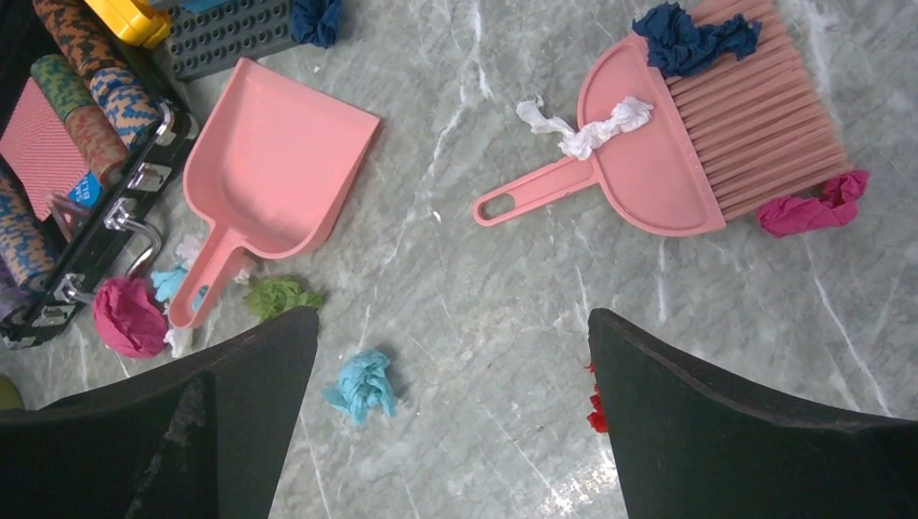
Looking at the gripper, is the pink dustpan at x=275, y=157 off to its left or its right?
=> Left.
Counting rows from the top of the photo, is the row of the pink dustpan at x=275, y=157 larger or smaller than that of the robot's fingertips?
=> Smaller.
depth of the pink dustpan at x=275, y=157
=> 37.1 cm.
